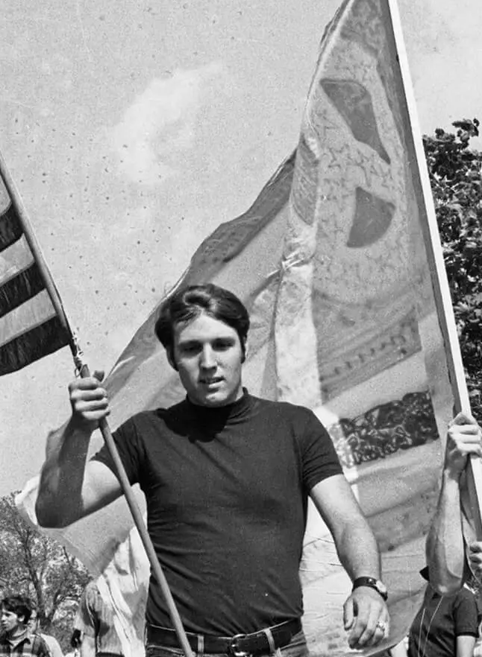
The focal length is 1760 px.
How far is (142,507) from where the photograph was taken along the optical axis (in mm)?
7214

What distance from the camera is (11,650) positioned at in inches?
581

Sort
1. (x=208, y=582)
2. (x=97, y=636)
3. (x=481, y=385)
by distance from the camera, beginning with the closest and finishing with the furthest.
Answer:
(x=208, y=582) → (x=97, y=636) → (x=481, y=385)

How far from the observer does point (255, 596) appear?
15.9 feet

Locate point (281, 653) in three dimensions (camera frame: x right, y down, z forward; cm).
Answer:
(11, 91, 486)

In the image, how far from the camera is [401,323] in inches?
283

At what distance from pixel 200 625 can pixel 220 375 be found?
0.70 m

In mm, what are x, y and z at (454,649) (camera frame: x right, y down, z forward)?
(1197, 1796, 9749)

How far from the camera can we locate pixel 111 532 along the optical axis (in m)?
7.50

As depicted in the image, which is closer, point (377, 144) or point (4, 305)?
point (4, 305)

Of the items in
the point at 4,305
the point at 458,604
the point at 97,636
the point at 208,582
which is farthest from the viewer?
the point at 97,636

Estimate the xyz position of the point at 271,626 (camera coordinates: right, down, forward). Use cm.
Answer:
(9, 83, 485)

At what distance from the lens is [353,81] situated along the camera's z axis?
7.06 metres

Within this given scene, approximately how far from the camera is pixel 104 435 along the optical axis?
4.85m

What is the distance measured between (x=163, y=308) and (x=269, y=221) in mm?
3073

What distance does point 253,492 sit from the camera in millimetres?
4883

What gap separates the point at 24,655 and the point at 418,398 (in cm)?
837

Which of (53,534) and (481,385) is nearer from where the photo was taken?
(53,534)

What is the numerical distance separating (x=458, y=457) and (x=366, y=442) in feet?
7.09

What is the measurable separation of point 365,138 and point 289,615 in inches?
110

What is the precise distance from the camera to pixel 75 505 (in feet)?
16.1

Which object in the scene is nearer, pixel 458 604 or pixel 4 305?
pixel 4 305

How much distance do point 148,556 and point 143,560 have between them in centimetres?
296
